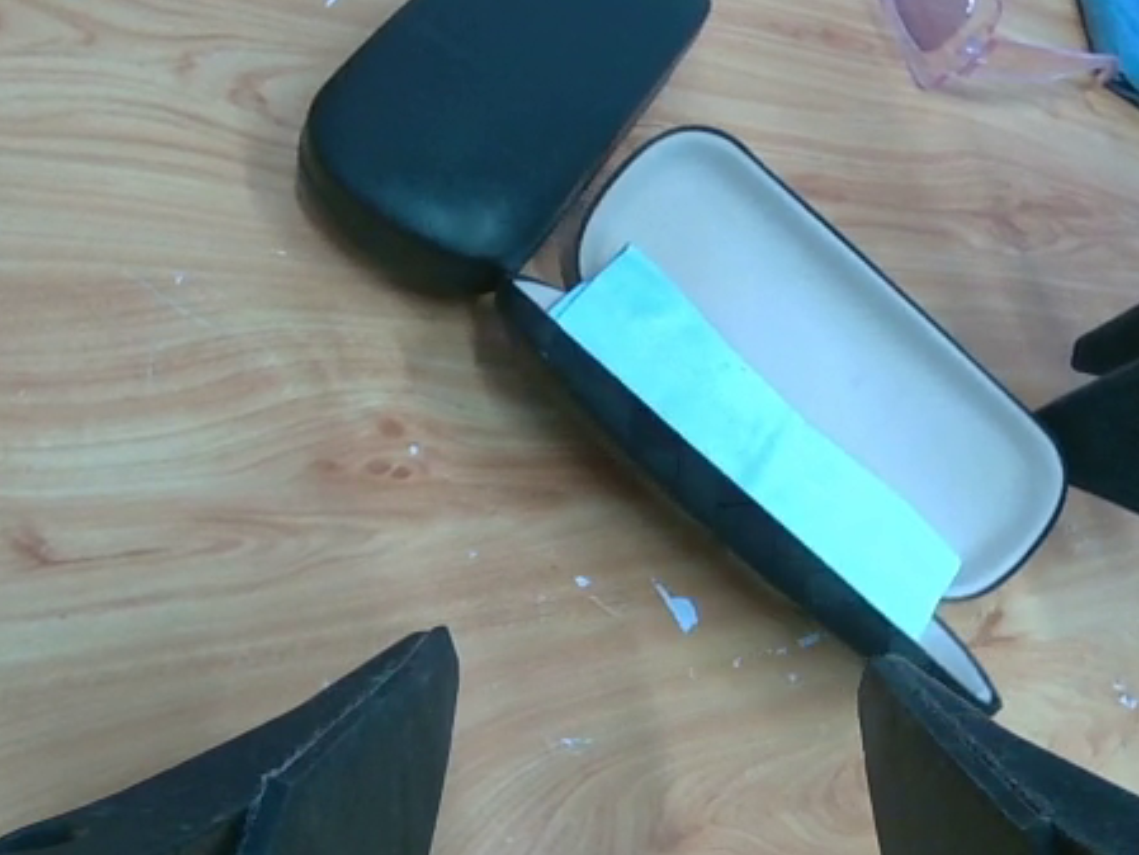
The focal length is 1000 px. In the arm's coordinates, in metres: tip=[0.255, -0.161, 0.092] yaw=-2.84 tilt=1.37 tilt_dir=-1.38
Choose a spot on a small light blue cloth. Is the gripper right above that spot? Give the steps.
Small light blue cloth: at (627, 318)
Where the gripper would land: (467, 776)
Offset right in the image ~ 0.015 m
Offset up in the image ~ 0.106 m
Image right, in the arm's axes = (cos(yaw), sin(yaw)) = (cos(-2.84), sin(-2.84)) = (-0.955, -0.297)
Image up, in the arm's axes = (-sin(yaw), cos(yaw)) = (0.297, -0.955)
Move = offset right * image right + offset up * image up = 0.015 * (-0.955, -0.297) + 0.106 * (0.297, -0.955) = (0.017, -0.106) m
Goal = tip + move = (0.255, -0.161) + (0.017, -0.106) = (0.272, -0.267) m
Distance to move = sqrt(0.017**2 + (-0.106)**2) = 0.107 m
Lined up (within 0.02 m)? 0.107 >= 0.02, so no
